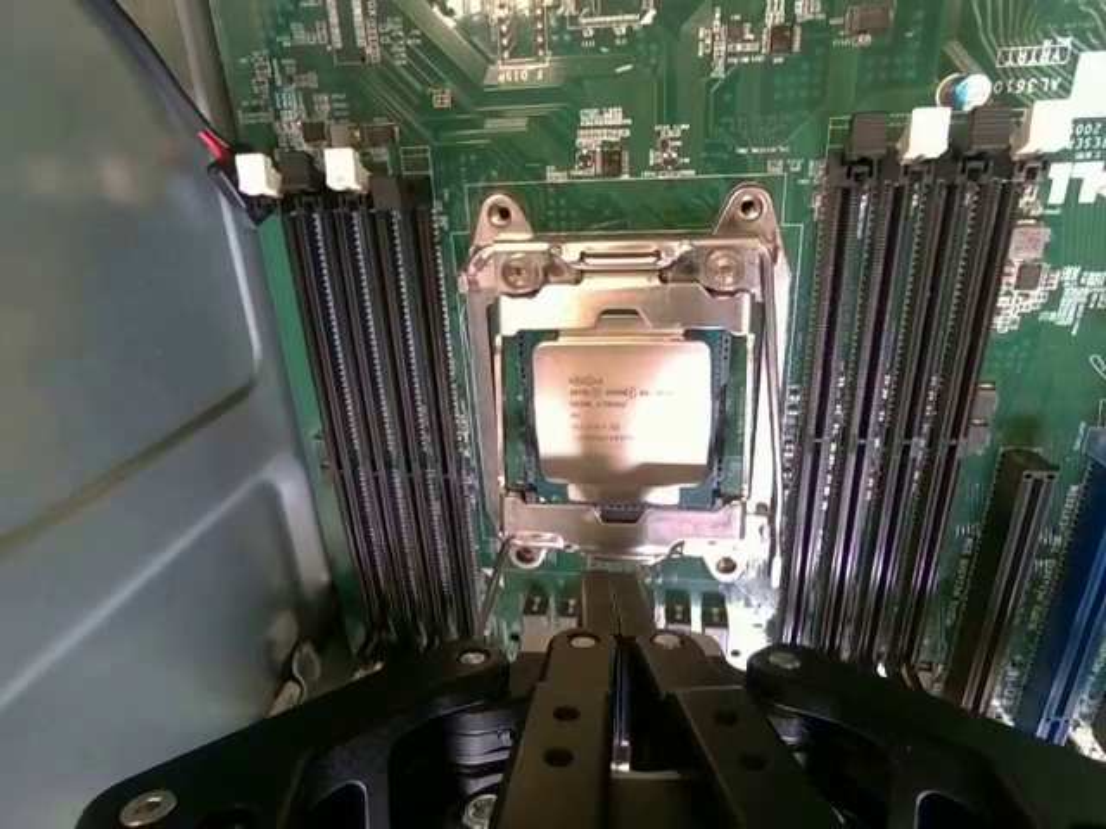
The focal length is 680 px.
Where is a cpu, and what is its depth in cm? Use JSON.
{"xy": [619, 410], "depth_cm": 16.4}
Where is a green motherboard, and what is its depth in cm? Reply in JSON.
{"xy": [571, 104], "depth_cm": 14.6}
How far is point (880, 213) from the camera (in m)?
0.141
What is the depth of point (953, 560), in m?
0.176
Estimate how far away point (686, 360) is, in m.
0.157
